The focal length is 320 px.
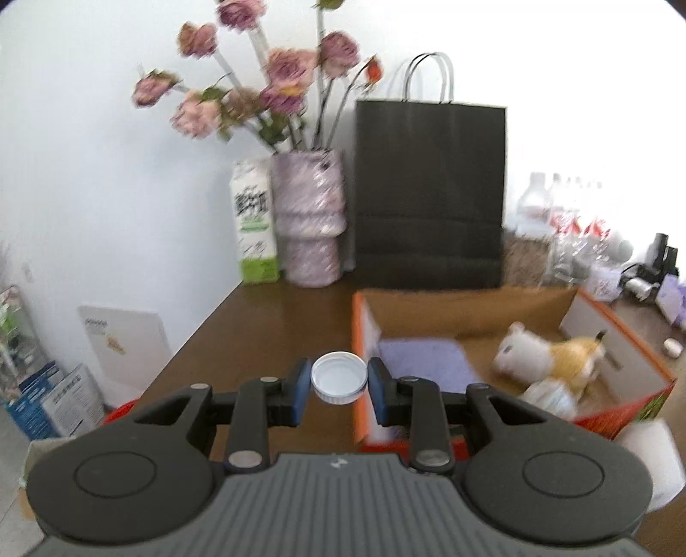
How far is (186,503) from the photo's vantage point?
0.139 feet

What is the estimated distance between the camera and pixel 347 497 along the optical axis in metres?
0.049

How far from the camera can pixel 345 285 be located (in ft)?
1.929

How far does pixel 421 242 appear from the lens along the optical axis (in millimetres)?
526

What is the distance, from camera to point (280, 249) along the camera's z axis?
0.605 m

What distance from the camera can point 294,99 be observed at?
0.386 metres

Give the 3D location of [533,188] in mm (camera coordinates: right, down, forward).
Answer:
(398, -204, 552)

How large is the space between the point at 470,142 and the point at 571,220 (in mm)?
284

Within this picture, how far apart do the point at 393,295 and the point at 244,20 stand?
1.365 feet

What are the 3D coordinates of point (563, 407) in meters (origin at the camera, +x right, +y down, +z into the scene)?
(0.185, 0.100, 0.205)

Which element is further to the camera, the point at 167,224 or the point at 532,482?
the point at 167,224

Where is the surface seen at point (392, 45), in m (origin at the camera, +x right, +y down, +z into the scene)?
(0.100, -0.461, 0.477)

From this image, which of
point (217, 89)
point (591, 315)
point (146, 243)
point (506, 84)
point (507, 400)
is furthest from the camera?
point (146, 243)

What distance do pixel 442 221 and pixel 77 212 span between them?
101.7cm

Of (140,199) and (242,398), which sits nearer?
(242,398)

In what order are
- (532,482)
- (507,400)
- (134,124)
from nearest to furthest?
1. (532,482)
2. (507,400)
3. (134,124)

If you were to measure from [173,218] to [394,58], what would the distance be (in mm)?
608

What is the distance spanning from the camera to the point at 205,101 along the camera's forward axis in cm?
38.4

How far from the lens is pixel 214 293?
2.473 ft

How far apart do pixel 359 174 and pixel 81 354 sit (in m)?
1.293

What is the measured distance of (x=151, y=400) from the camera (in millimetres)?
309

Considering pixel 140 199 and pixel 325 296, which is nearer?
pixel 325 296

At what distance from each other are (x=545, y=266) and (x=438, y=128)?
31.6 cm
